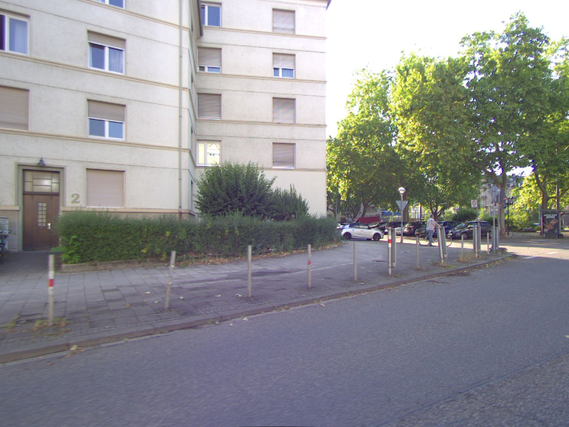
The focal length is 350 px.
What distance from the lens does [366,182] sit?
5226cm

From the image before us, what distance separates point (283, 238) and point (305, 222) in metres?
1.70

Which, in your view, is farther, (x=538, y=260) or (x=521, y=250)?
(x=521, y=250)

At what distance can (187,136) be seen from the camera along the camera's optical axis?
18.7 m

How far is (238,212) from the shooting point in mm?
14742

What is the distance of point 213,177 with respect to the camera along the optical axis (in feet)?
48.3

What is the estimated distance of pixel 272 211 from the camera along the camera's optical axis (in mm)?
15863

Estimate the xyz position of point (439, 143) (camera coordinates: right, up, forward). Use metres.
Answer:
(11.63, 5.01, 26.47)

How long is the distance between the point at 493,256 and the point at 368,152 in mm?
35826

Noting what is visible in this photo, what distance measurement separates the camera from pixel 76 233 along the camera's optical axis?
29.9 feet

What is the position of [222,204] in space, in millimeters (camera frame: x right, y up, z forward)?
(-2620, 385, 14653)

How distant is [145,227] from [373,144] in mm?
41383

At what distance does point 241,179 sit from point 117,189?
620 cm

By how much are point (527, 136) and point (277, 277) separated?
28303mm

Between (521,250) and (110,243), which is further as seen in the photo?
(521,250)

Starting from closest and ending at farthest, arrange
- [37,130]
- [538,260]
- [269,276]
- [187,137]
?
[269,276] → [538,260] → [37,130] → [187,137]

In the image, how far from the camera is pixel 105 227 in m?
9.59

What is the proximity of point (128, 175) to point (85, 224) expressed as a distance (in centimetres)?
771

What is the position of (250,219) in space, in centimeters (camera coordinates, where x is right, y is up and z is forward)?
(-128, -19, 1304)

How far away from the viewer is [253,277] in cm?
834

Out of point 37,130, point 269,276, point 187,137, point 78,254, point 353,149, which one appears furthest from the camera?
point 353,149

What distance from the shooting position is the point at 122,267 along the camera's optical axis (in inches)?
377

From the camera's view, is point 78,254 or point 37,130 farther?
point 37,130
